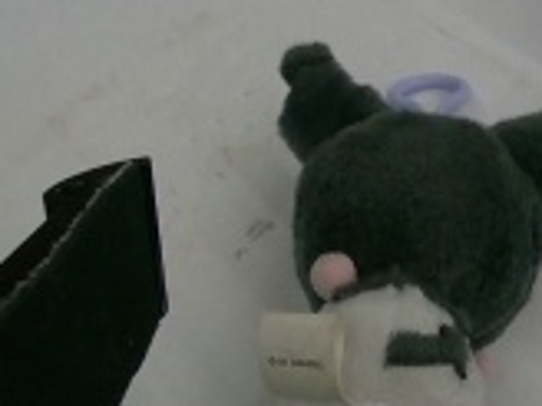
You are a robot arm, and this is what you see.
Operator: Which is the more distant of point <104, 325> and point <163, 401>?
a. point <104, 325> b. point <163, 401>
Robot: b
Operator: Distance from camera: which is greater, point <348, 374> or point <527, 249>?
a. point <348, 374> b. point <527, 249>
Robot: b
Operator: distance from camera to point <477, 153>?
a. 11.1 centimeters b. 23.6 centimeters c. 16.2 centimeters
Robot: c
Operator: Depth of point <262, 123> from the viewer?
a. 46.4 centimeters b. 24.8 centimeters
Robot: b
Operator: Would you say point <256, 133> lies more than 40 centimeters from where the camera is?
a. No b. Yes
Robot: a
